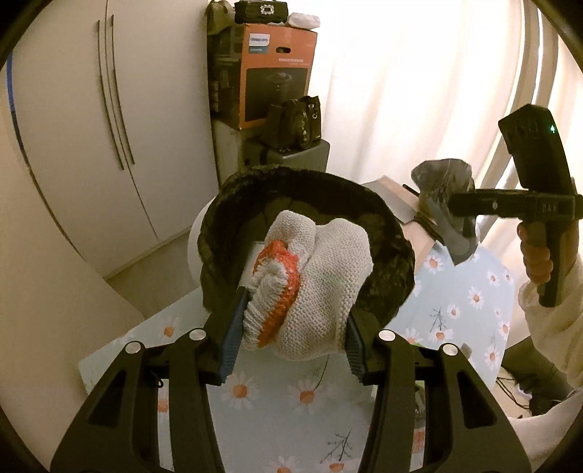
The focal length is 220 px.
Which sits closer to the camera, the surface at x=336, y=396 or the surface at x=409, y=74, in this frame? the surface at x=336, y=396
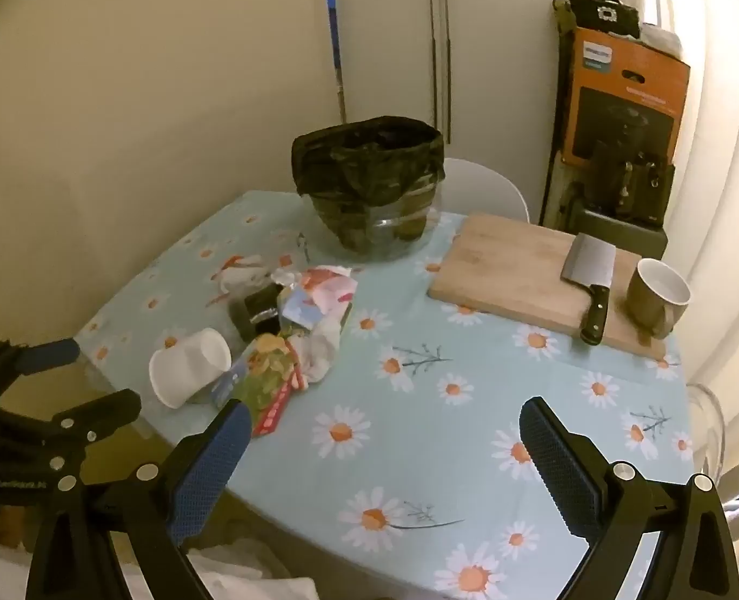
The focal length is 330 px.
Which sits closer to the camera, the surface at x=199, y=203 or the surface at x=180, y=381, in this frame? the surface at x=180, y=381
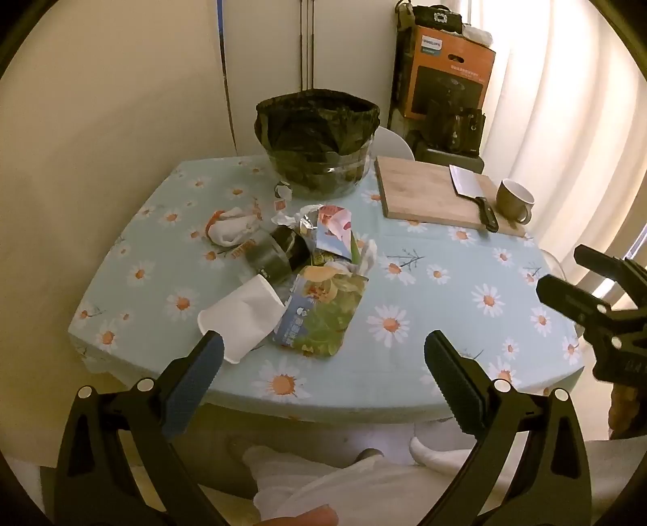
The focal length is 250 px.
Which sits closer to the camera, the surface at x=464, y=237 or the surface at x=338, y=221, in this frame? the surface at x=338, y=221
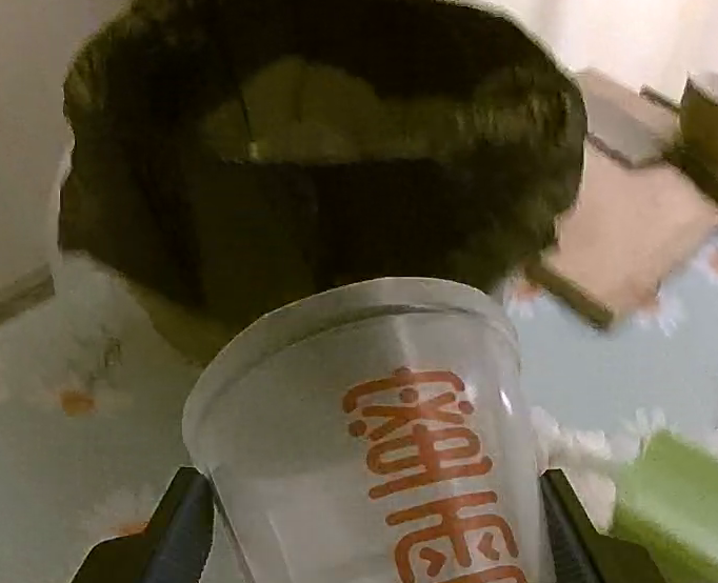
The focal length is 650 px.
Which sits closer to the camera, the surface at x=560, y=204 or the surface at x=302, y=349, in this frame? the surface at x=302, y=349
